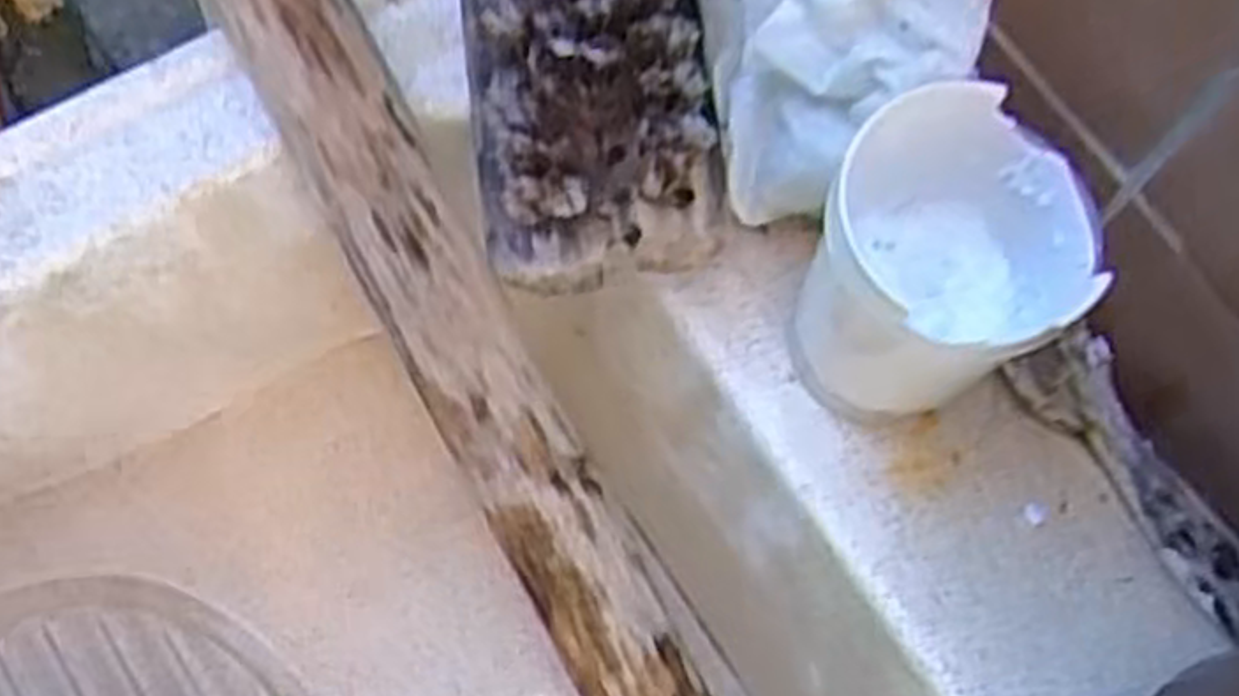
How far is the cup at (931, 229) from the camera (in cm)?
31.4
